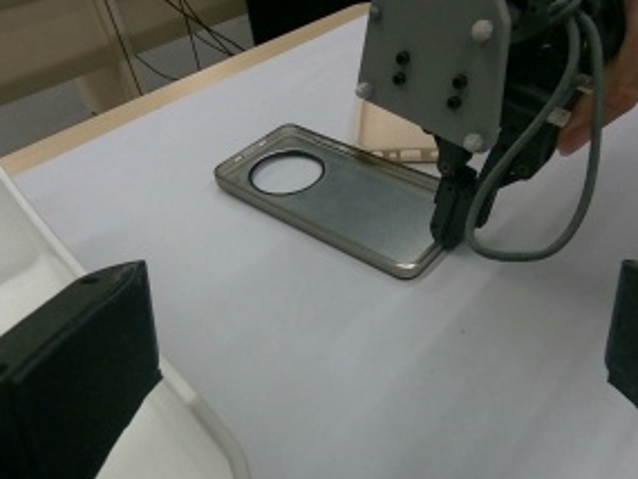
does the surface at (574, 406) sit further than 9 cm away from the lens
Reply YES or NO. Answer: YES
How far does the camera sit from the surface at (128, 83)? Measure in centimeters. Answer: 168.5 cm
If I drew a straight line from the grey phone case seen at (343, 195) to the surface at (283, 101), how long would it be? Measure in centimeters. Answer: 16.6 cm
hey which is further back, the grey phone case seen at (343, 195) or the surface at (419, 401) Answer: The grey phone case seen at (343, 195)
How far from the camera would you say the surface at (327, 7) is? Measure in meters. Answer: 1.451 m
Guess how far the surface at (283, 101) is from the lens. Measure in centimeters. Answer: 44.5 cm
